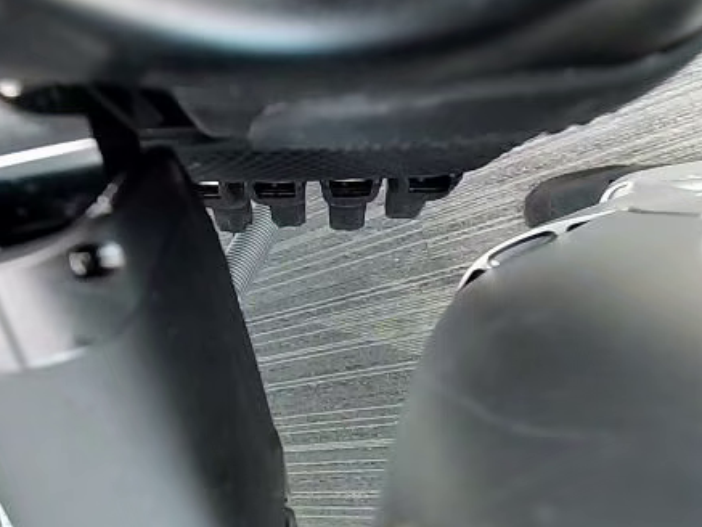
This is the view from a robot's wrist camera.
As far as I can tell, the surface at column 482, row 236 is 63.0 centimeters from the camera.
Relative to the camera, the surface at column 384, row 334 is deeper than the surface at column 627, row 290 by 56.4 centimeters.
The z-distance from the camera to the surface at column 608, row 134 is 56.0 centimeters.
The vector from the surface at column 482, row 236 to the surface at column 627, row 290 has a length of 50.2 centimeters.
The distance between the lens and the surface at column 408, row 505 is 7.8 centimeters.
distance from the surface at column 487, row 129 to the surface at column 230, row 375 is roughly 4.5 centimeters
From the surface at column 608, row 134 to the surface at column 384, row 334 it is 36.1 centimeters.
